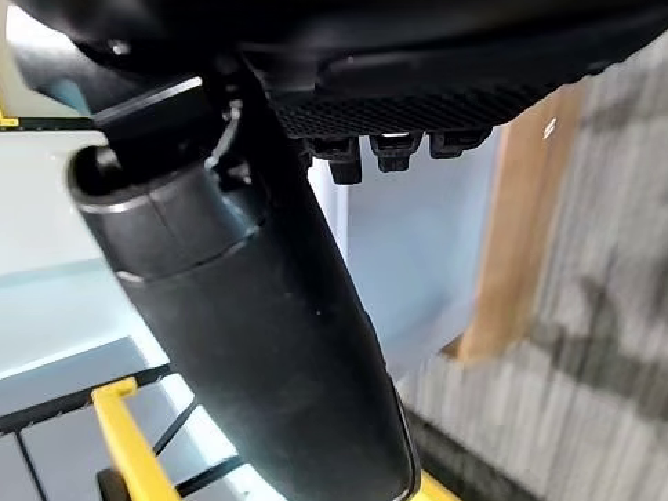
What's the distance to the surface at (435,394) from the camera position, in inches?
38 in.

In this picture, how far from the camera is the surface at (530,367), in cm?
Around 75 cm.

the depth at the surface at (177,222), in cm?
6 cm.

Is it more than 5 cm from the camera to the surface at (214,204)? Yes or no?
Yes.

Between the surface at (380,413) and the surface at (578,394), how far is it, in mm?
Best guess: 749 mm.

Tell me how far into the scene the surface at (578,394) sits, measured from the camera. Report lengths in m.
Depth: 0.69 m.

